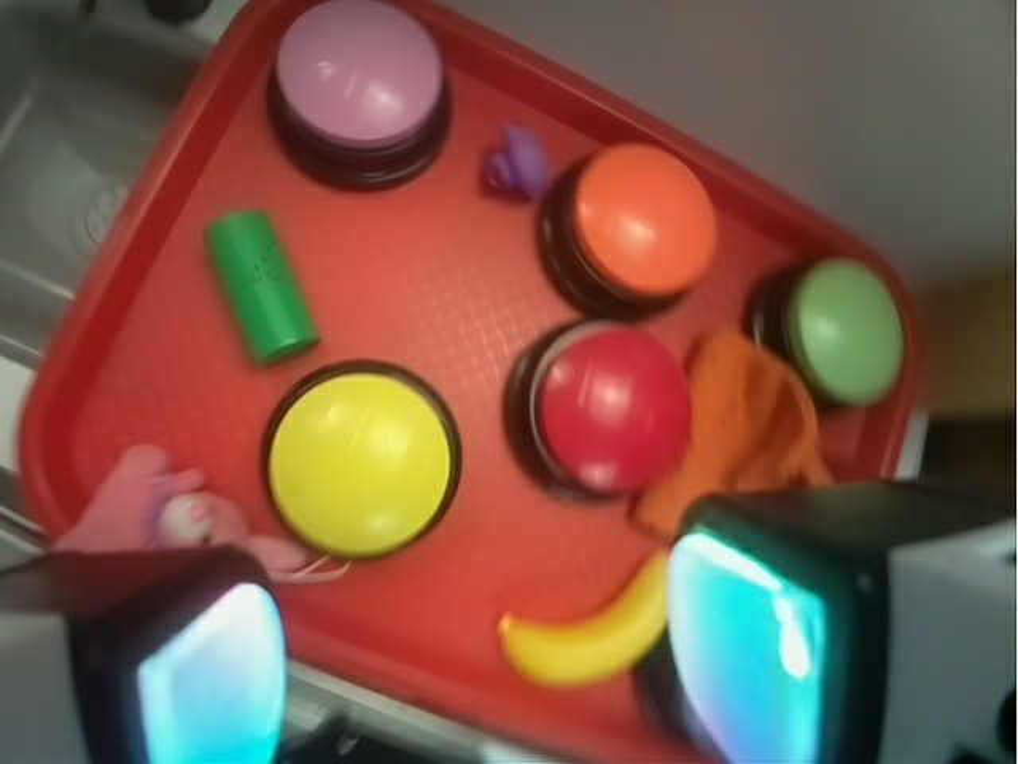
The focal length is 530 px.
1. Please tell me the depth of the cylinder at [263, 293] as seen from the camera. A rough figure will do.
The cylinder at [263, 293] lies at roughly 8 in from the camera.
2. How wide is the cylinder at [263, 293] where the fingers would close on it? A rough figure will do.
The width across the cylinder at [263, 293] works out to 1 in.
